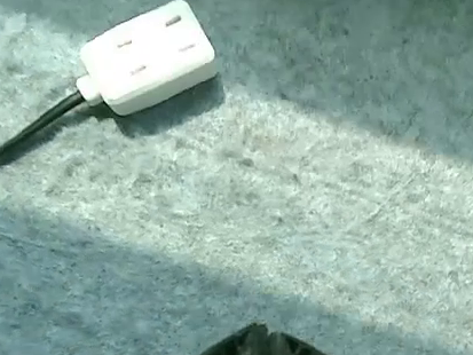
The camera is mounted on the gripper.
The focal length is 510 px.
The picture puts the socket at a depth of twenty-one centimetres.
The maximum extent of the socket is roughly six centimetres.
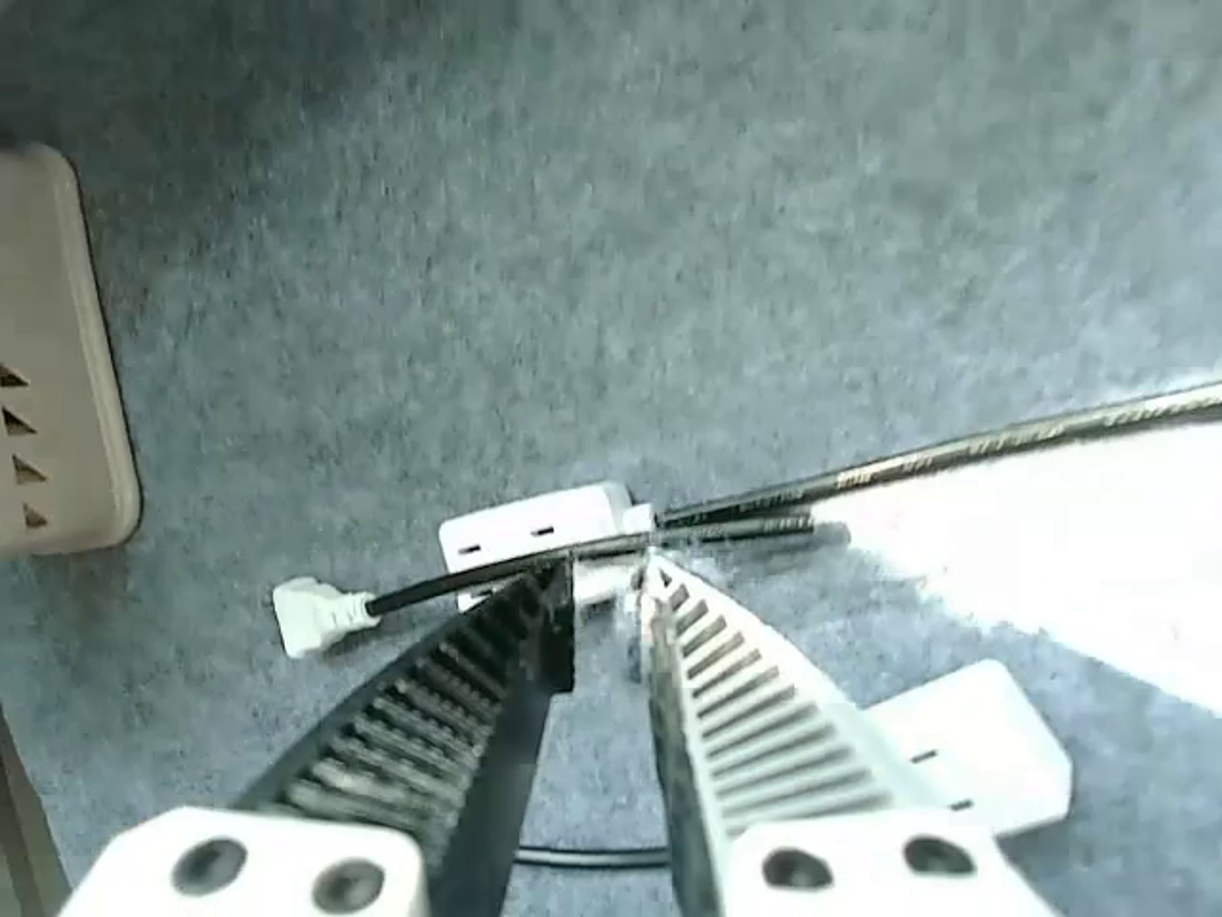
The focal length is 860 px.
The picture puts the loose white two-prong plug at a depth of twenty-five centimetres.
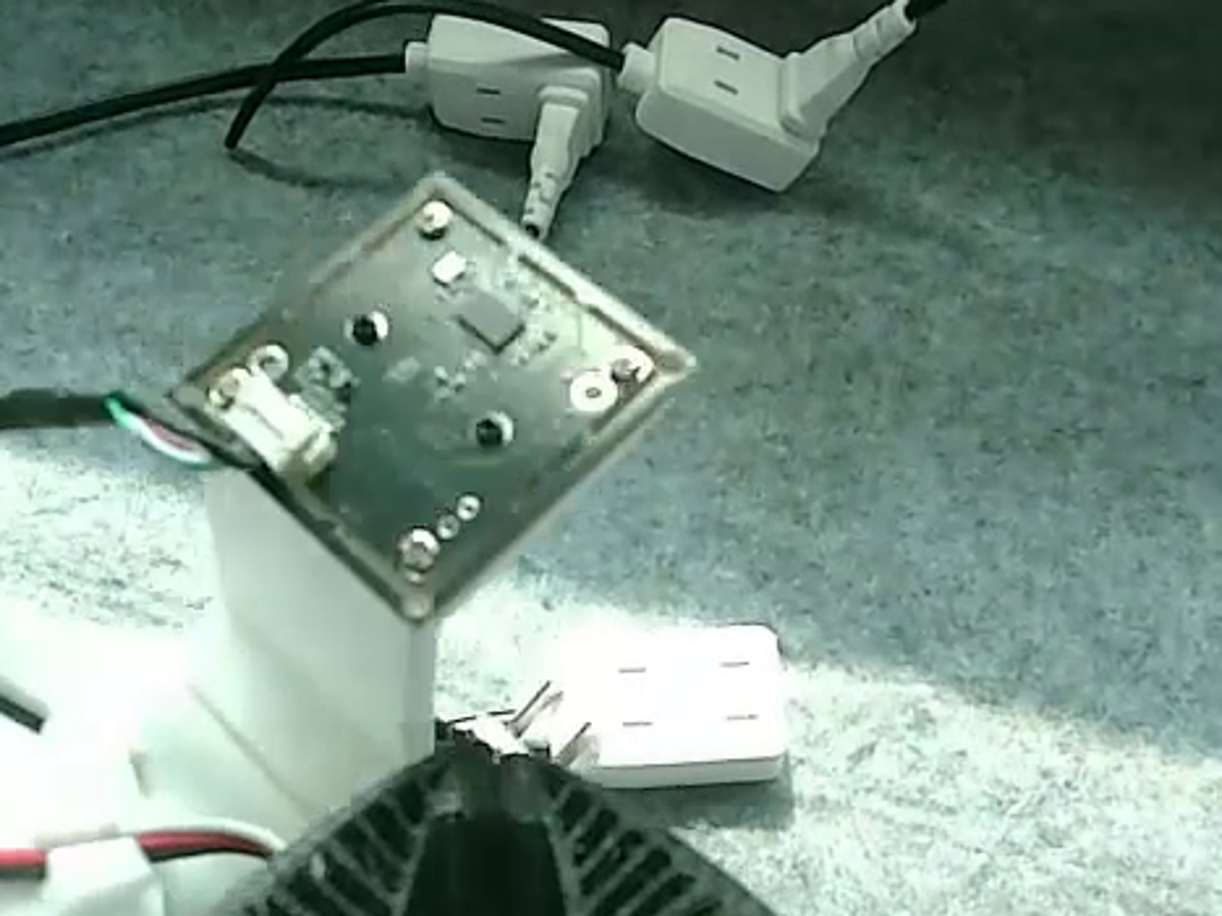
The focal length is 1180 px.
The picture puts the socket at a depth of twenty-five centimetres.
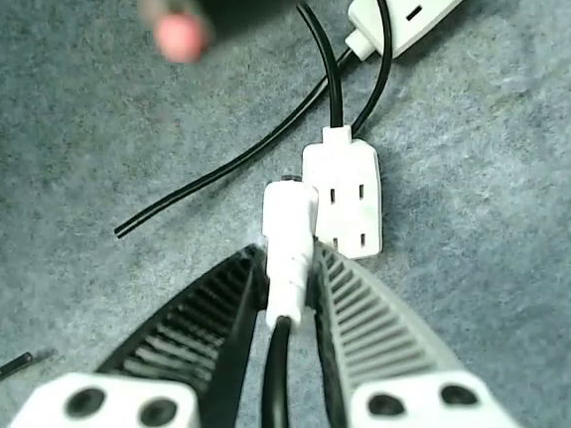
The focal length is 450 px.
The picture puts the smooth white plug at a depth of thirteen centimetres.
